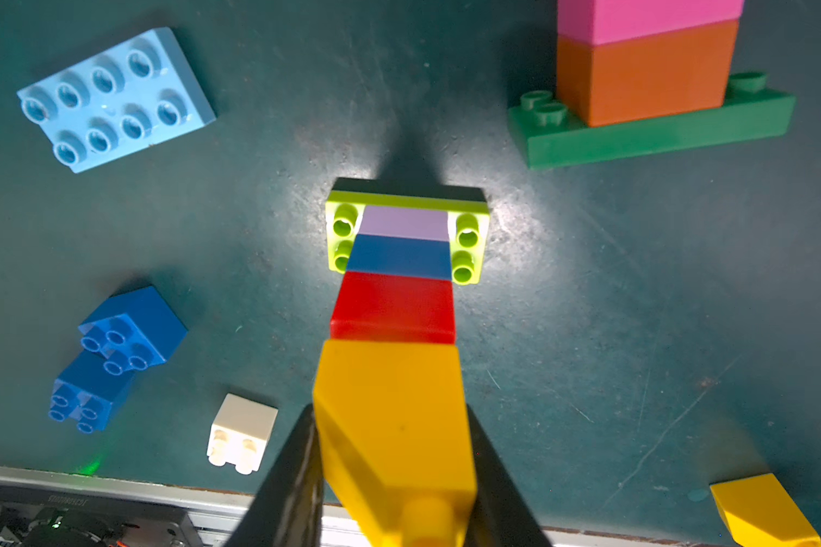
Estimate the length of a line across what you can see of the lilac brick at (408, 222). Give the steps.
True span ≈ 2.9 cm
Opposite edges: (362, 219), (447, 226)
Span in pixels = √((447 − 362)² + (226 − 219)²) = 85 px
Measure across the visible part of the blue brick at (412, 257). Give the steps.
True span ≈ 3.0 cm
Opposite edges: (351, 252), (450, 261)
Span in pixels = √((450 − 351)² + (261 − 252)²) = 99 px
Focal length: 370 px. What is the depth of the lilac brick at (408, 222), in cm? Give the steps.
Depth = focal length × true span / span in pixels = 370 × 2.9 / 85 = 12.6 cm
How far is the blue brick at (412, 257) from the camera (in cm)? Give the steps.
Depth = focal length × true span / span in pixels = 370 × 3.0 / 99 = 11.2 cm
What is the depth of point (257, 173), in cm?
15.2
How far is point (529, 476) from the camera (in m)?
0.226
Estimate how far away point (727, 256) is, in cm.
14.6
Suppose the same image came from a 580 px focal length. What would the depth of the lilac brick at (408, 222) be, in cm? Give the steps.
Depth = focal length × true span / span in pixels = 580 × 2.9 / 85 = 19.8 cm
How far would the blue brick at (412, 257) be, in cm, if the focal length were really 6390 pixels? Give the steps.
Depth = focal length × true span / span in pixels = 6390 × 3.0 / 99 = 193.6 cm
